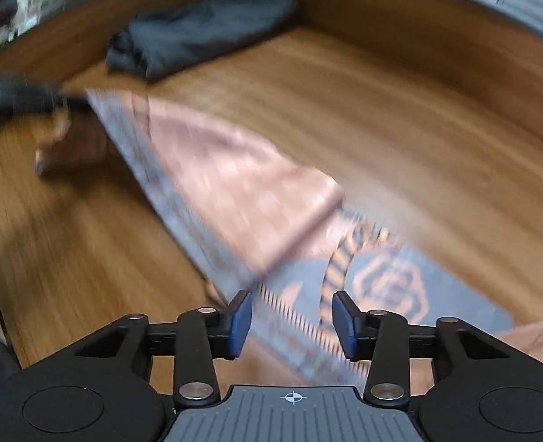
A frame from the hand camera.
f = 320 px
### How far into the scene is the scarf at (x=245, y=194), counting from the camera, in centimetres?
Approximately 25.8 centimetres.

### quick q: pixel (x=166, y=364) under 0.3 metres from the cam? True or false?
True.

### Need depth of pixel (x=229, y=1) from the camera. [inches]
Approximately 19.8 inches.

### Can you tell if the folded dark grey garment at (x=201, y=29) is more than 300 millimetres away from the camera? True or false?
True.

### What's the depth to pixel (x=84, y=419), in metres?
Approximately 0.044 metres.

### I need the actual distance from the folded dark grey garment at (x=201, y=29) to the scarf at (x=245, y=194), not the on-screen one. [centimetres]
Approximately 31.6 centimetres.

